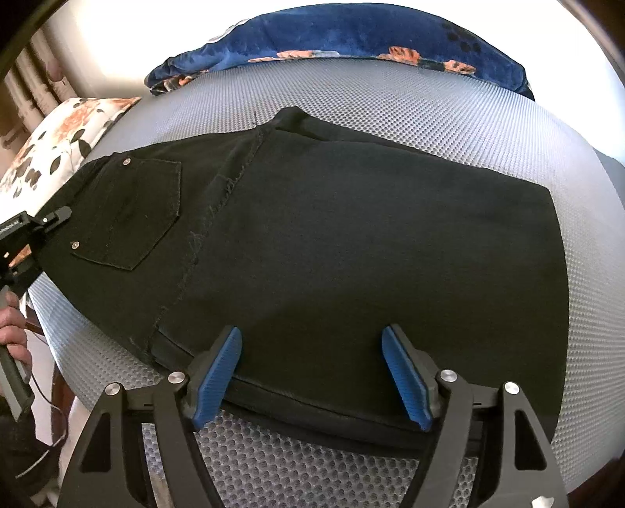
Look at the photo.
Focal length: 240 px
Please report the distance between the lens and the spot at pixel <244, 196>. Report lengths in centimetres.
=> 17 centimetres, roughly.
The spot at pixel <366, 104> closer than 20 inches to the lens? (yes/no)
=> Yes.
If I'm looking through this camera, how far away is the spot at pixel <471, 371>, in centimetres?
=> About 10 centimetres.
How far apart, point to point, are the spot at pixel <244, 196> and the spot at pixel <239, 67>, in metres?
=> My estimate is 0.41 metres.
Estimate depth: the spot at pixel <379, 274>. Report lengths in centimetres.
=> It's about 13 centimetres away.
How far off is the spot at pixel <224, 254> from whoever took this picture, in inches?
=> Its depth is about 6 inches.
